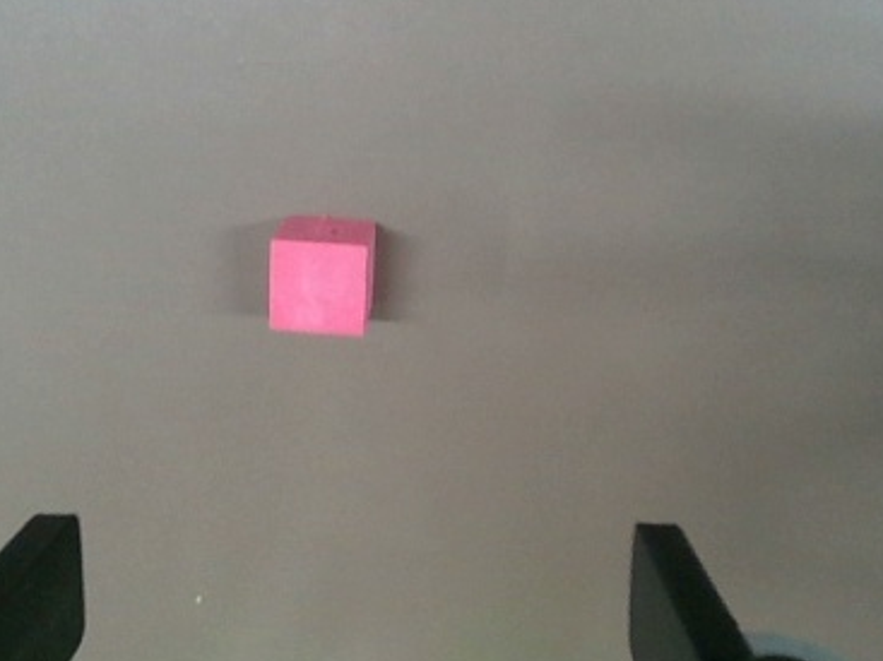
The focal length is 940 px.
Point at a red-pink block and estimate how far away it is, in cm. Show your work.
Location: (321, 255)
Opposite edges: (317, 333), (325, 218)
Size in pixels = √((325 - 317)² + (333 - 218)²) = 115 px
Real size ≈ 7.5 cm
Distance from the camera = focal length · real size / size in pixels = 940 · 7.5 / 115 = 61.3 cm
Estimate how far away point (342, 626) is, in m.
0.70
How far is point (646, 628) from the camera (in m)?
0.14
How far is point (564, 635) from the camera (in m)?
0.70
